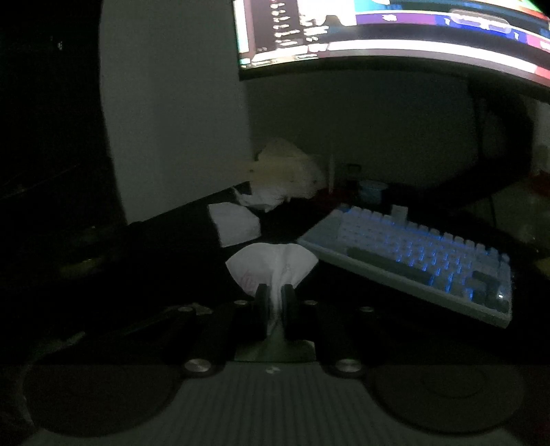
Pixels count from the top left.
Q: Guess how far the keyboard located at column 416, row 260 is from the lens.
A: Roughly 11.5 inches from the viewpoint.
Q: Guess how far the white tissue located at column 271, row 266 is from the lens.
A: Roughly 5.5 inches from the viewpoint.
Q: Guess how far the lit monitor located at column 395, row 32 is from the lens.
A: Roughly 7.8 inches from the viewpoint.
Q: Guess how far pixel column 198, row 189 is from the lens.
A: Roughly 36.6 inches from the viewpoint.
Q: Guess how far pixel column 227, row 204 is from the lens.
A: Roughly 16.8 inches from the viewpoint.
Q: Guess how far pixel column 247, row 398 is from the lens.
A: Roughly 1.7 inches from the viewpoint.
